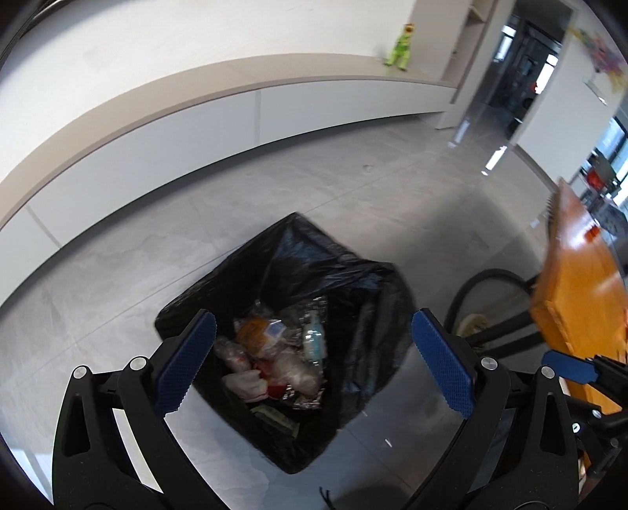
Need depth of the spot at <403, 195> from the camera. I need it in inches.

34.5

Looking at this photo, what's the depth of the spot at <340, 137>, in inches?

39.7

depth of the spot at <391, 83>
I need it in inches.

28.5

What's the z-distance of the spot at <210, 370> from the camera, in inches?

14.3

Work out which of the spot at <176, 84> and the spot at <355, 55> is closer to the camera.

spot at <176, 84>

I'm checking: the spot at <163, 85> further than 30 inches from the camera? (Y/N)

N.

